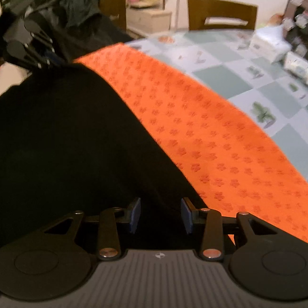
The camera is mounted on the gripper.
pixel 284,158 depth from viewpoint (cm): 20.9
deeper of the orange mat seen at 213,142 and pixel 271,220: orange mat seen at 213,142
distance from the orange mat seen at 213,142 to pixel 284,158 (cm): 11.7
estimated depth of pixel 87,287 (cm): 3.7
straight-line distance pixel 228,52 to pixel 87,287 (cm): 51.3
